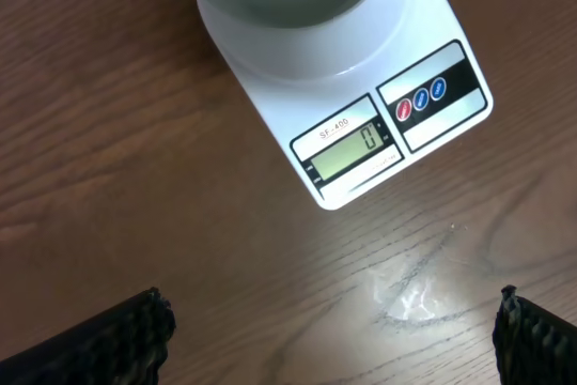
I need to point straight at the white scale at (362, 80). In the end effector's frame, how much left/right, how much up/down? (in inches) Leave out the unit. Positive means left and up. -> (-0.7, 1.4)
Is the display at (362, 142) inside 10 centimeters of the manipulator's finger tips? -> No.
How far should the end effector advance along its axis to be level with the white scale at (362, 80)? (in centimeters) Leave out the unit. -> 18.2
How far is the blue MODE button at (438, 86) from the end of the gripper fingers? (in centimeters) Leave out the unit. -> 20.3
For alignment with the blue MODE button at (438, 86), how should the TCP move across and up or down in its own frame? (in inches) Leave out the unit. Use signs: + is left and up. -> (-2.9, 1.2)
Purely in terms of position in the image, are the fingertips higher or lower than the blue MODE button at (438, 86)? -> Lower.
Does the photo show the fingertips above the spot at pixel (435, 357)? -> Yes.
